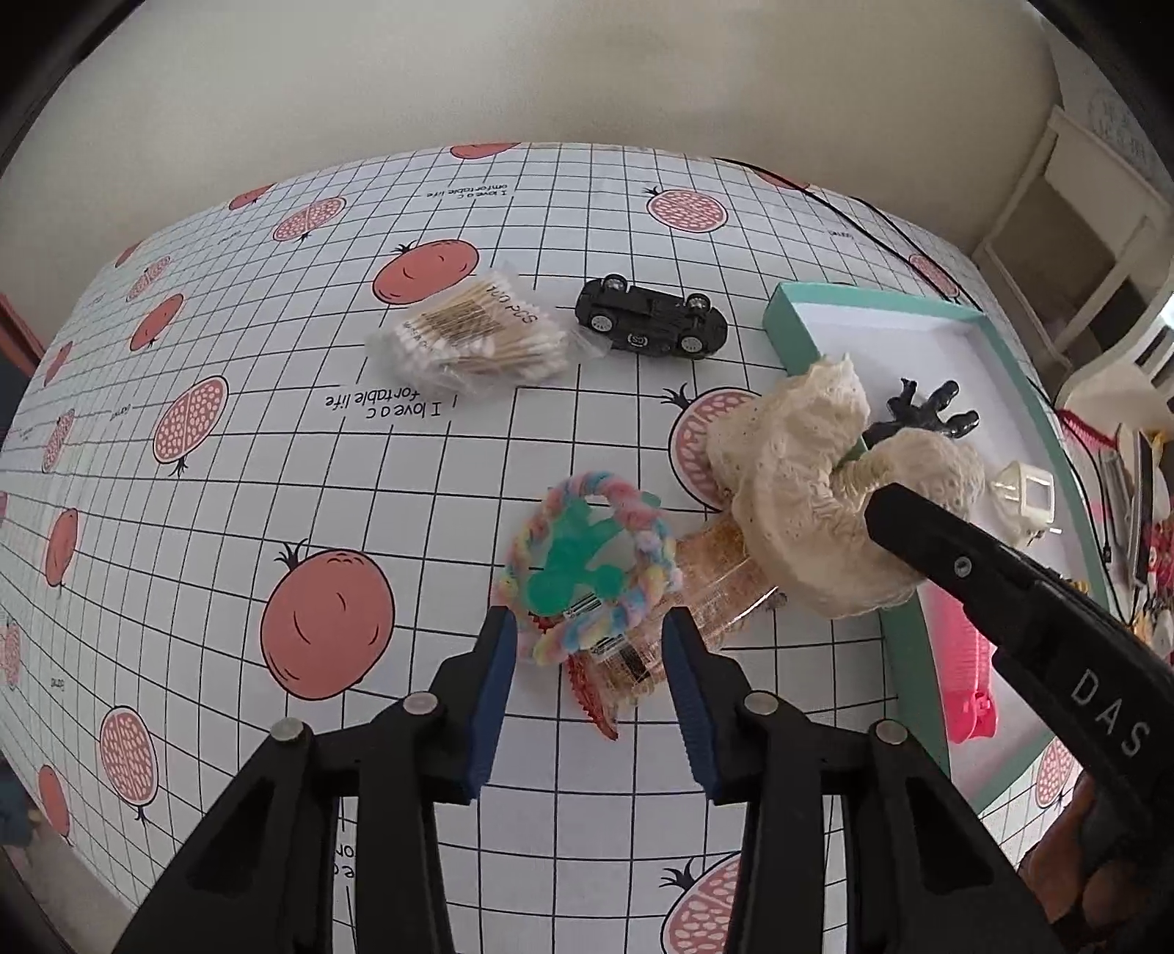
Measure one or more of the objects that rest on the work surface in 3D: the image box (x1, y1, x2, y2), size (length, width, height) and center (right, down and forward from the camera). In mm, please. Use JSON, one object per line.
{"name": "cotton swab pack", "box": [367, 269, 608, 392], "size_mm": [115, 71, 35], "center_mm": [-55, -68, 206]}
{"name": "black toy car", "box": [575, 274, 728, 359], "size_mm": [73, 37, 26], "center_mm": [32, -75, 218]}

